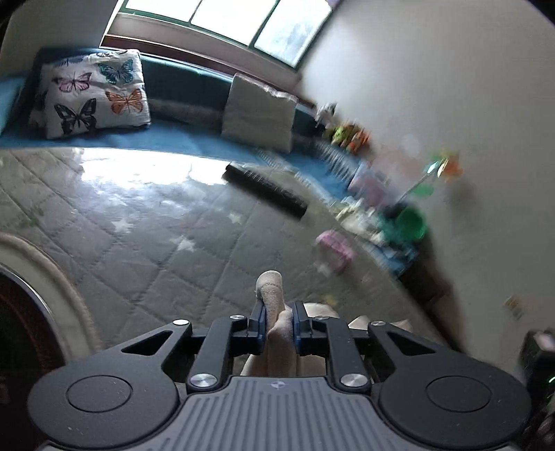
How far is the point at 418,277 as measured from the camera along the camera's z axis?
5.209 ft

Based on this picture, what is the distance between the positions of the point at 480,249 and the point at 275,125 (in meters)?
1.746

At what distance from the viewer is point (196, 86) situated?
141.9cm

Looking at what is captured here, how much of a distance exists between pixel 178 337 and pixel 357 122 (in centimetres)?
242.1

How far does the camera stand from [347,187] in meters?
1.947

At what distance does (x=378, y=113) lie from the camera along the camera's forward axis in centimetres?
191.9

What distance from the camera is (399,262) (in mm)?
1405

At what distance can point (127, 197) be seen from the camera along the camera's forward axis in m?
0.278

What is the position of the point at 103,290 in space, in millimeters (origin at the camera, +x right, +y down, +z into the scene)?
(-151, 39, 181)

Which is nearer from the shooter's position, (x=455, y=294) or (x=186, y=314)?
(x=186, y=314)

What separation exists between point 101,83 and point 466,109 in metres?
2.314

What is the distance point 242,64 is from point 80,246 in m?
2.621

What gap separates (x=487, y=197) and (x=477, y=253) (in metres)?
0.390

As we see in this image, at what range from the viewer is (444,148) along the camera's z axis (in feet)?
5.053

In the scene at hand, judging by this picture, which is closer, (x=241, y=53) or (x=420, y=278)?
(x=420, y=278)

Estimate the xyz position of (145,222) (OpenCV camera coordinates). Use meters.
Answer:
(-0.152, -0.025, 0.266)

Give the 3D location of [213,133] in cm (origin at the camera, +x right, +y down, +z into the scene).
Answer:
(-45.0, -76.4, 161.6)

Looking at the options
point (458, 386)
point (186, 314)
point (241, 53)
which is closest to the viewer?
point (458, 386)

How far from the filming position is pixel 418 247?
1730 millimetres

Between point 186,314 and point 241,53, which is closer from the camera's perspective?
point 186,314

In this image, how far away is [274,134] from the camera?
6.009 feet

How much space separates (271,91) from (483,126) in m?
1.586

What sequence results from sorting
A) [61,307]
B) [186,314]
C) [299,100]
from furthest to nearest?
1. [299,100]
2. [186,314]
3. [61,307]
